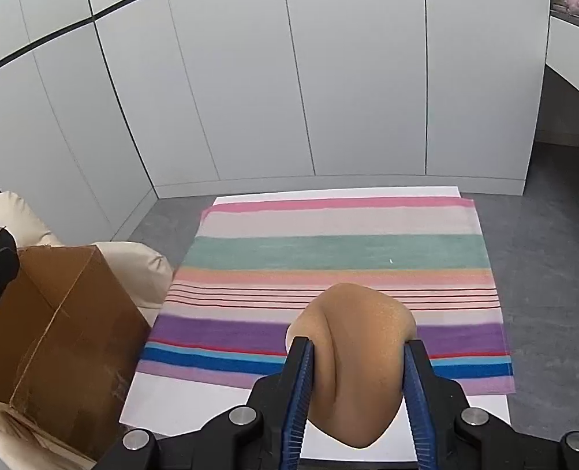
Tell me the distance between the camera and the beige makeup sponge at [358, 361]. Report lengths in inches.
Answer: 4.4 inches
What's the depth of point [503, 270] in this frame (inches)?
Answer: 40.4 inches
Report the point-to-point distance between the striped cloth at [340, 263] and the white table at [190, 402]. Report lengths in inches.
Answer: 12.9 inches
